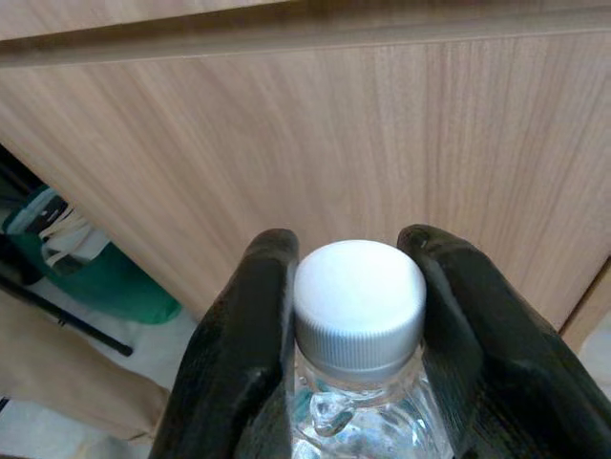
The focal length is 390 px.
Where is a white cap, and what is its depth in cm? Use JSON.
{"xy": [359, 289], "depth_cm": 7.5}
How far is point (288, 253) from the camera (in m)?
0.081
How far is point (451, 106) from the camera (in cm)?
19.4
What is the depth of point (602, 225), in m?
0.222
